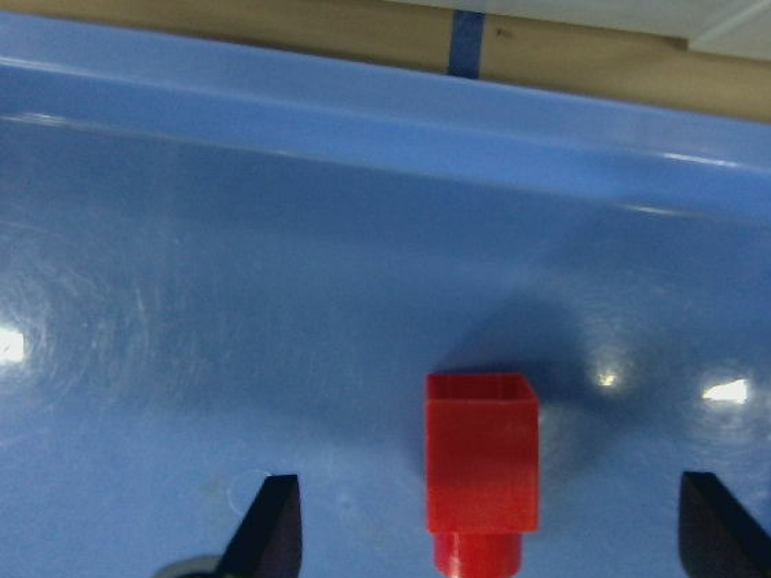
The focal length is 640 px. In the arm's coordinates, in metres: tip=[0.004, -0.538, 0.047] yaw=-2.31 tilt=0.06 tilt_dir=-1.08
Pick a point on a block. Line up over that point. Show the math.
Block: at (478, 467)
Where the gripper would land: (489, 467)
Gap right in the image ~ -0.003 m
Gap up in the image ~ 0.000 m
Image right, in the arm's axes = (cos(yaw), sin(yaw)) = (cos(-2.31), sin(-2.31)) = (-0.674, -0.739)
Image up, in the arm's axes = (-sin(yaw), cos(yaw)) = (0.739, -0.674)
Move = gap right * image right + gap up * image up = -0.003 * (-0.674, -0.739) + 0.000 * (0.739, -0.674) = (0.002, 0.002) m
Target = tip + move = (0.004, -0.538) + (0.002, 0.002) = (0.006, -0.536) m
Length of the move = sqrt(0.002**2 + 0.002**2) = 0.003 m
Lined up already (within 0.02 m)? 0.003 < 0.02, so yes
